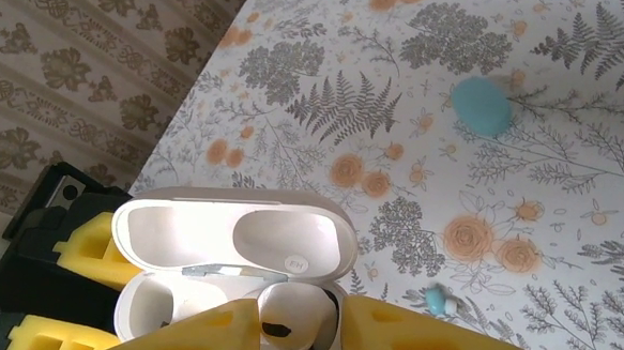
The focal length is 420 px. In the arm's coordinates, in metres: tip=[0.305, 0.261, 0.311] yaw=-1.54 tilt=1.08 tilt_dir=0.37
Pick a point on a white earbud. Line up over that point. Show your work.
White earbud: at (293, 313)
Spot straight below the gripper: (301, 316)
Offset right in the picture ≈ -0.001 m
Offset up in the picture ≈ 0.001 m
Picture right, in the arm's axes = (cos(yaw), sin(yaw)) = (cos(-1.54), sin(-1.54)) = (0.031, -1.000)
Picture up, in the arm's axes = (-sin(yaw), cos(yaw)) = (1.000, 0.031)
Move = offset right · picture right + offset up · picture up = -0.001 · (0.031, -1.000) + 0.001 · (1.000, 0.031) = (0.001, 0.001) m
Goal = tip + move = (0.305, 0.261) + (0.001, 0.001) = (0.306, 0.262) m
Length of the move = √(0.001² + 0.001²) = 0.001 m
Lined up already (within 0.02 m)? 0.001 < 0.02, so yes
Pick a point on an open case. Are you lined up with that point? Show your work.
Open case: at (234, 238)
Spot straight below the gripper: (301, 316)
Offset right in the picture ≈ -0.010 m
Offset up in the picture ≈ 0.017 m
Picture right, in the arm's axes = (cos(yaw), sin(yaw)) = (cos(-1.54), sin(-1.54)) = (0.031, -1.000)
Picture up, in the arm's axes = (-sin(yaw), cos(yaw)) = (1.000, 0.031)
Move = offset right · picture right + offset up · picture up = -0.010 · (0.031, -1.000) + 0.017 · (1.000, 0.031) = (0.017, 0.011) m
Goal = tip + move = (0.305, 0.261) + (0.017, 0.011) = (0.322, 0.272) m
Length of the move = √(0.017² + 0.011²) = 0.02025 m
Lined up (within 0.02 m)? 0.02025 ≥ 0.02, so no
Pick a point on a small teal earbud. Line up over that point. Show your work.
Small teal earbud: at (438, 302)
Spot straight below the gripper: (301, 316)
Offset right in the picture ≈ -0.041 m, after correcting for the viewing angle (in raw pixels, the point is right of the landing spot)
Offset up in the picture ≈ 0.056 m
Picture right, in the arm's axes = (cos(yaw), sin(yaw)) = (cos(-1.54), sin(-1.54)) = (0.031, -1.000)
Picture up, in the arm's axes = (-sin(yaw), cos(yaw)) = (1.000, 0.031)
Move = offset right · picture right + offset up · picture up = -0.041 · (0.031, -1.000) + 0.056 · (1.000, 0.031) = (0.055, 0.043) m
Goal = tip + move = (0.305, 0.261) + (0.055, 0.043) = (0.360, 0.304) m
Length of the move = √(0.055² + 0.043²) = 0.070 m
Lined up already (within 0.02 m)? 0.070 ≥ 0.02, so no
